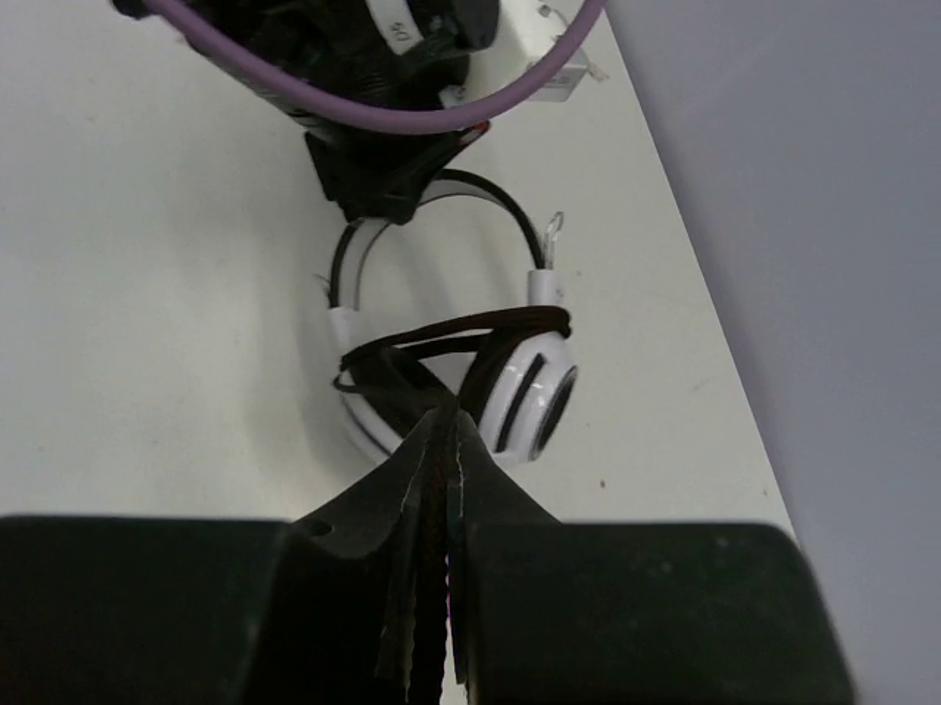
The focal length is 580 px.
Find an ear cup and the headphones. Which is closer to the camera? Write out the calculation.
Ear cup: pixel (393, 370), depth ≈ 34.8 cm
Headphones: pixel (521, 375), depth ≈ 31.3 cm
Depths: 31.3 < 34.8
Closer to the camera: headphones
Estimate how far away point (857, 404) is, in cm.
52.9
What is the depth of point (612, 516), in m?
0.523
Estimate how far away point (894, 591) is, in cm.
53.2
